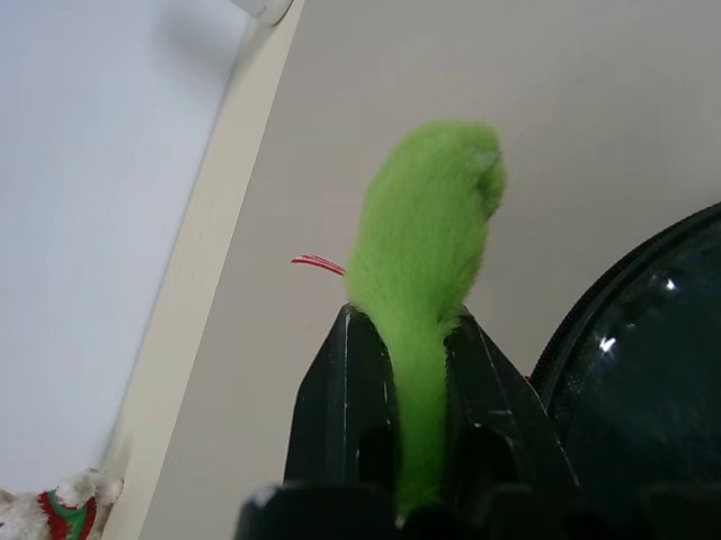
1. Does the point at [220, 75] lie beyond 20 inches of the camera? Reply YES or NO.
YES
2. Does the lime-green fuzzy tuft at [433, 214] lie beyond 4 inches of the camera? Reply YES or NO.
NO
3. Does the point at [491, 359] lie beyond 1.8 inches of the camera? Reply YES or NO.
YES
